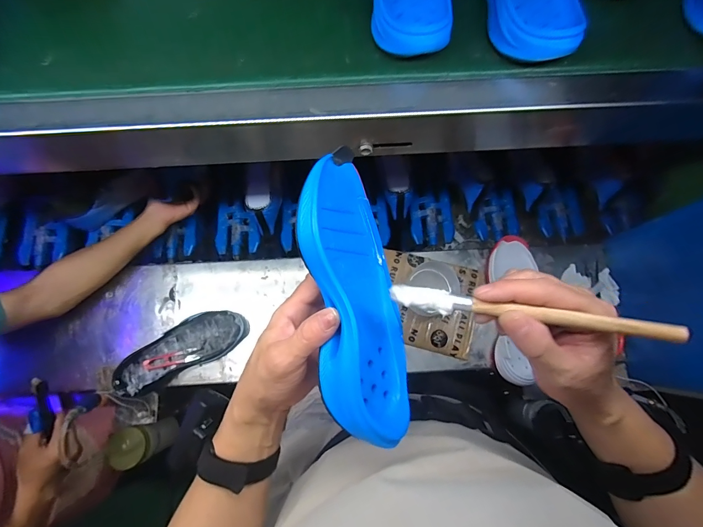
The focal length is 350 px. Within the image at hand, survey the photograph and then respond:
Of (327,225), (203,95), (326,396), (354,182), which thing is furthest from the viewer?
(203,95)

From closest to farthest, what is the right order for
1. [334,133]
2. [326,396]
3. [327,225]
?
1. [326,396]
2. [327,225]
3. [334,133]

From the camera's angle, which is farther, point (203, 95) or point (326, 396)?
point (203, 95)

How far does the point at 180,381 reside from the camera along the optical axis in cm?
66.6

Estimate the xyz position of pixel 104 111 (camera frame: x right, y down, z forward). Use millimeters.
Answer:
(-248, -153, 350)

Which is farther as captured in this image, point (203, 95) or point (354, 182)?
point (203, 95)

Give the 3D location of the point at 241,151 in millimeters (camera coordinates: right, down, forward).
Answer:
(-248, -254, 788)

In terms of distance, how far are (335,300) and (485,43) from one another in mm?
320

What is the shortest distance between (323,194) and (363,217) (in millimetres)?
58

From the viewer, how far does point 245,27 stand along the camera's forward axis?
37.6 cm

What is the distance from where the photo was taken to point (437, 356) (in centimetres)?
67.9

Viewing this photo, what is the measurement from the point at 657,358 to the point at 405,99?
63.2cm

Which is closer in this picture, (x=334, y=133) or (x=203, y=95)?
(x=203, y=95)

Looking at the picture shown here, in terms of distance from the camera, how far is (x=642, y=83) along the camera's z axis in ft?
1.25

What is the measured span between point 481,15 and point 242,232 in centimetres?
56.9

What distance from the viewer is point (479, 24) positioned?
0.38 metres

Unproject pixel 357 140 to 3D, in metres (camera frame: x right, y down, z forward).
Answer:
(0.014, -0.273, 0.770)

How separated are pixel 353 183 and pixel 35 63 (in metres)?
0.37

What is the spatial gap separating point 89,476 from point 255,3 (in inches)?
37.31

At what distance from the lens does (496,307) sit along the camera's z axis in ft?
0.81

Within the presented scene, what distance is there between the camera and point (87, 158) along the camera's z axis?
2.155 feet

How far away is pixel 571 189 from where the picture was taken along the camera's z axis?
32.09 inches

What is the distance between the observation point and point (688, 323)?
51.9 cm
